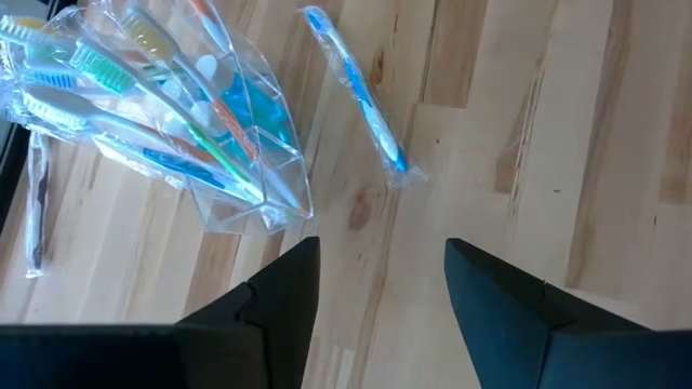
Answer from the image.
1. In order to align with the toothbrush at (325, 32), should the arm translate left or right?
left
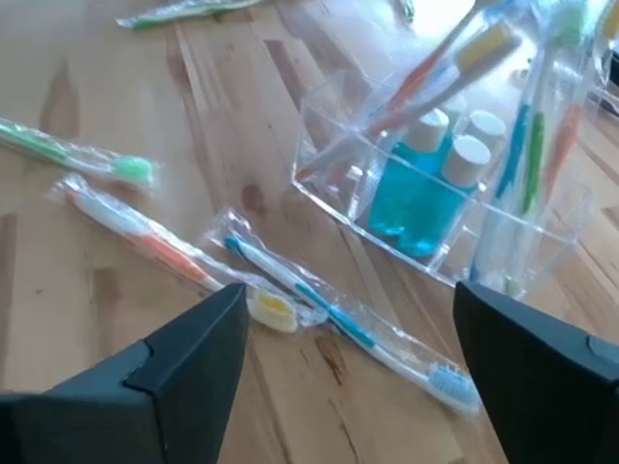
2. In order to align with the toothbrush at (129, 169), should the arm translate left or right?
left
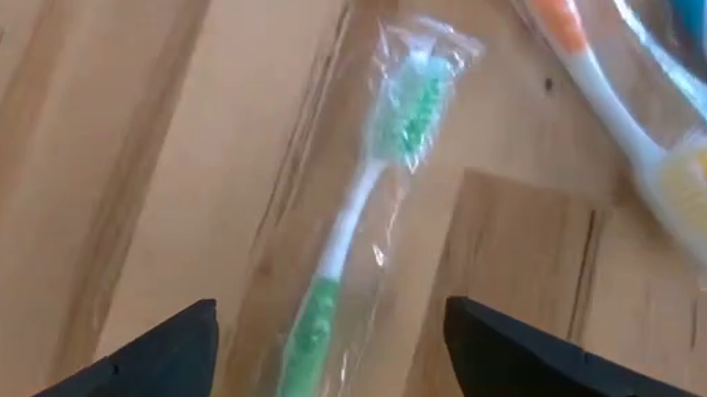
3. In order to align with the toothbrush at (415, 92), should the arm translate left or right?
right
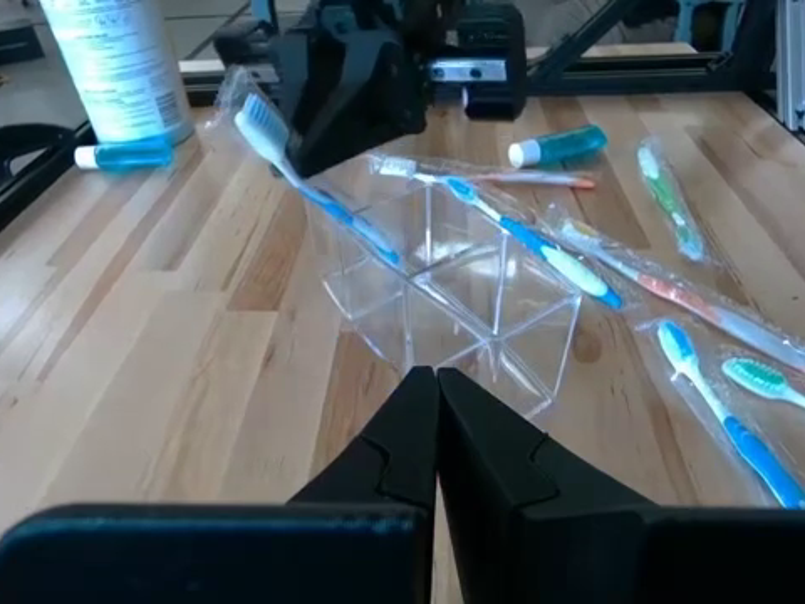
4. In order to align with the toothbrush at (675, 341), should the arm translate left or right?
right
